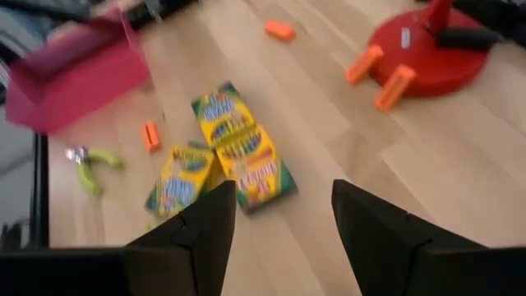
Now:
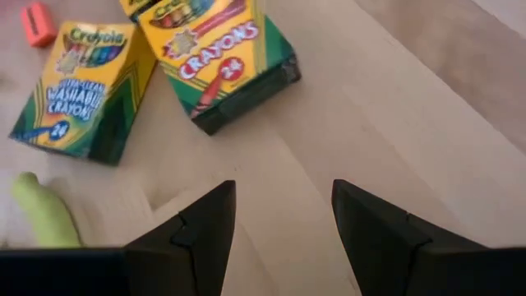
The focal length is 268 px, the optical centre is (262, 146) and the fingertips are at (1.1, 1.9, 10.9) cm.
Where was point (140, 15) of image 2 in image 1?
[217, 148]
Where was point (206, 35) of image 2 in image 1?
[252, 166]
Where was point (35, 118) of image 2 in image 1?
[157, 198]
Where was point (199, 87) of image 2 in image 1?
[247, 195]
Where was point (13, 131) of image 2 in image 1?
[146, 205]
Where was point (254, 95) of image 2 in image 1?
[273, 200]
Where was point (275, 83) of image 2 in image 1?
[284, 194]
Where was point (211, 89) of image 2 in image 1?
[253, 197]
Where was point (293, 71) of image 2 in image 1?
[294, 189]
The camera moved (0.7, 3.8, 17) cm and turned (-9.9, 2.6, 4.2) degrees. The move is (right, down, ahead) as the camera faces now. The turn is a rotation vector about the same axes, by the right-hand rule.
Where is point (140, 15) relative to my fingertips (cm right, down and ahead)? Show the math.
Same point in image 1: (217, 148)
Lens distortion: small
Corrected for the turn = (217, 148) rotated by (9.9, -2.6, -4.2) degrees = (202, 105)
Shift in y = 105 - 15 = 90 px
Pixels from centre = 105 - 146 = -41 px
Depth = (focal length * move down - pixels from centre * move ahead) / shift = (268 * 3.8 - (-41) * 17) / 90 = (1018.4 - (-697)) / 90 = 1715.4 / 90 = 19.1 cm
Right of the camera ≈ -8.7 cm
Down from the camera ≈ -9.5 cm
From the fingertips = (right, down, depth) - fingertips = (-8.7, -9.5, 19.1) - (1.1, 1.9, 10.9) = (-9.8, -11.4, 8.2) cm
Would the fingertips close on that exact spot? no
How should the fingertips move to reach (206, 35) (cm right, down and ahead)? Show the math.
Same point in image 1: (252, 166)
Lens distortion: small
Corrected for the turn = (252, 166) rotated by (9.9, -2.6, -4.2) degrees = (240, 121)
Shift in y = 121 - 35 = 86 px
Pixels from centre = 121 - 146 = -25 px
Depth = (focal length * move down - pixels from centre * move ahead) / shift = (268 * 3.8 - (-25) * 17) / 86 = (1018.4 - (-425)) / 86 = 1443.4 / 86 = 16.8 cm
Right of the camera = (x - centre x) * depth / focal length = (206 - 262) * 16.8 / 268 = -3.5 cm
Down from the camera = (y - centre y) * depth / focal length = (35 - 146) * 16.8 / 268 = -7.0 cm
From the fingertips = (right, down, depth) - fingertips = (-3.5, -7.0, 16.8) - (1.1, 1.9, 10.9) = (-4.6, -8.9, 5.9) cm
Would the fingertips close on that exact spot? no
